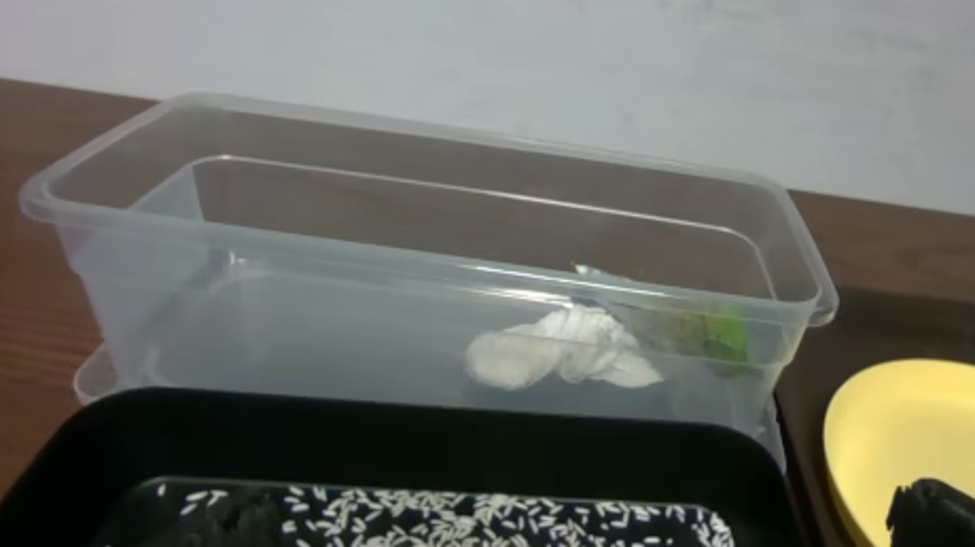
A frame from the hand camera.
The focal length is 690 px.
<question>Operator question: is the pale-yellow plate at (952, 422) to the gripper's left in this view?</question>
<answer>No</answer>
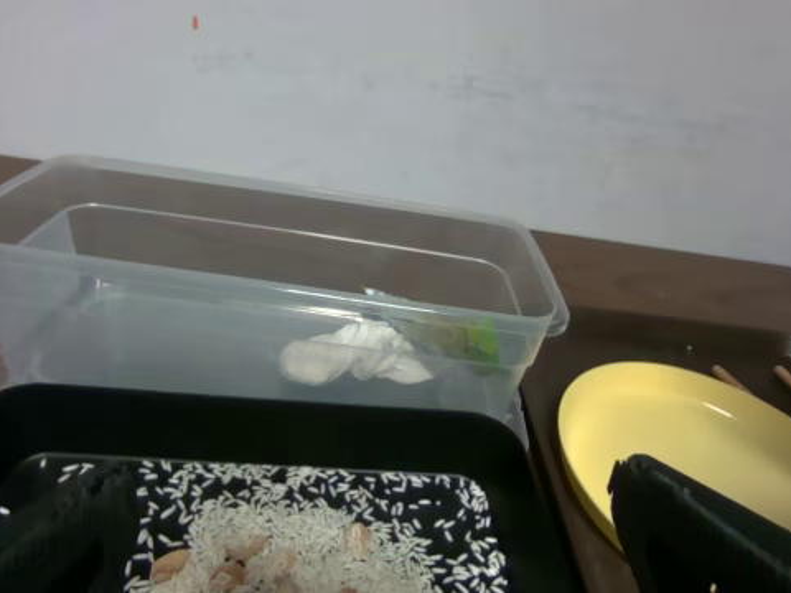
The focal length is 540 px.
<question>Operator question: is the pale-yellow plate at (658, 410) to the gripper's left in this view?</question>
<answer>No</answer>
